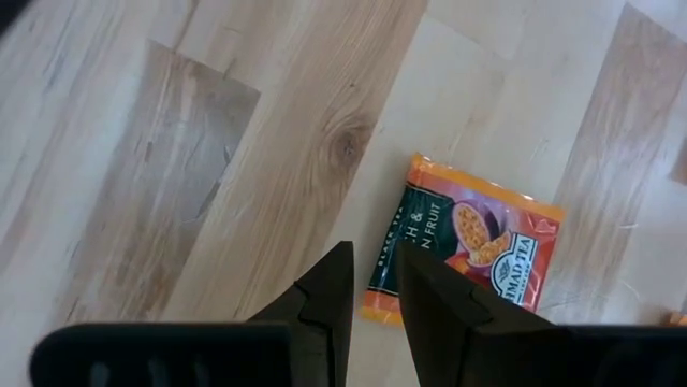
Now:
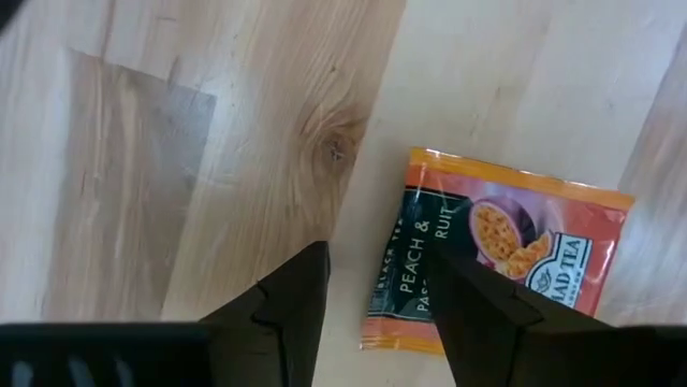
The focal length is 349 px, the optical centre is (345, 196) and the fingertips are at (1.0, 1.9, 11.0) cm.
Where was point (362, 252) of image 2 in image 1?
[364, 232]
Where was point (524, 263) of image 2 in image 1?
[490, 254]
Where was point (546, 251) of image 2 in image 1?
[506, 245]
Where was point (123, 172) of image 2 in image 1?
[174, 140]
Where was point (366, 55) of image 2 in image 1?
[378, 78]
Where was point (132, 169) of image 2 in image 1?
[182, 139]
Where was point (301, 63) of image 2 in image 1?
[329, 77]
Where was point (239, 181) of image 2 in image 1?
[269, 160]
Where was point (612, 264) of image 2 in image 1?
[550, 261]
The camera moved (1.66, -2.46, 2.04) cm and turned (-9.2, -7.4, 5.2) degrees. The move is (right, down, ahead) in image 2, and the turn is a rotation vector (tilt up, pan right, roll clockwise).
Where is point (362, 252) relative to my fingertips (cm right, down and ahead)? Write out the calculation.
Same point in image 1: (364, 232)
Lens distortion: small
Without the rotation = (364, 232) rotated by (9.2, 7.4, -5.2) degrees = (410, 172)
Disparity in y = 172 - 252 = -80 px
Pixels from centre = 172 - 196 = -24 px
Depth = (focal length * move down - pixels from centre * move ahead) / disparity = (349 * (-2.46) - (-24) * 2.04) / (-80) = (-858.54 - (-48.96)) / (-80) = -809.58 / (-80) = 10.1 cm
Right of the camera = (x - centre x) * depth / focal length = (362 - 345) * 10.1 / 349 = 0.5 cm
Down from the camera = (y - centre y) * depth / focal length = (252 - 196) * 10.1 / 349 = 1.6 cm
From the fingertips = (right, down, depth) - fingertips = (0.5, 1.6, 10.1) - (1.0, 1.9, 11.0) = (-0.5, -0.3, -0.9) cm
Between the fingers? yes
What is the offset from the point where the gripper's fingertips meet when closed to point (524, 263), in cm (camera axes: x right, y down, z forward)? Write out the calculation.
Same point in image 1: (490, 254)
Lens distortion: small
Without the rotation = (490, 254) rotated by (9.2, 7.4, -5.2) degrees = (547, 183)
Disparity in y = 183 - 263 = -80 px
Pixels from centre = 183 - 196 = -13 px
Depth = (focal length * move down - pixels from centre * move ahead) / disparity = (349 * (-2.46) - (-13) * 2.04) / (-80) = (-858.54 - (-26.52)) / (-80) = -832.02 / (-80) = 10.4 cm
Right of the camera = (x - centre x) * depth / focal length = (524 - 345) * 10.4 / 349 = 5.3 cm
Down from the camera = (y - centre y) * depth / focal length = (263 - 196) * 10.4 / 349 = 2.0 cm
From the fingertips = (right, down, depth) - fingertips = (5.3, 2.0, 10.4) - (1.0, 1.9, 11.0) = (4.3, 0.1, -0.6) cm
Between the fingers? maybe
